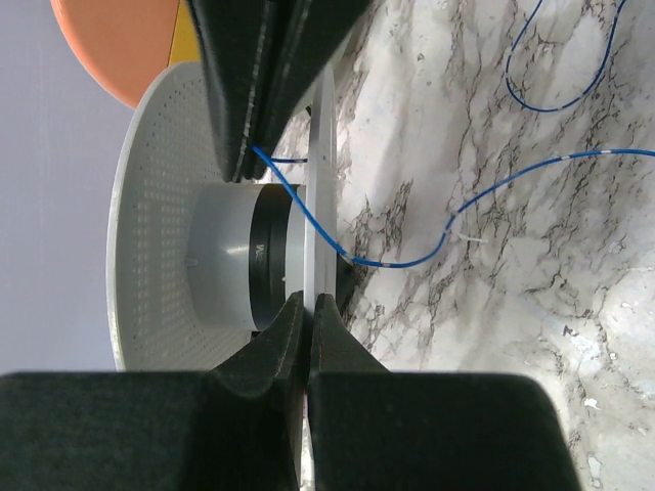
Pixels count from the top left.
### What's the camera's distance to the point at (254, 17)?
88 millimetres

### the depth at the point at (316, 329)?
104 millimetres

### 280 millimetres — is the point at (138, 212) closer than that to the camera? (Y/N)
Y

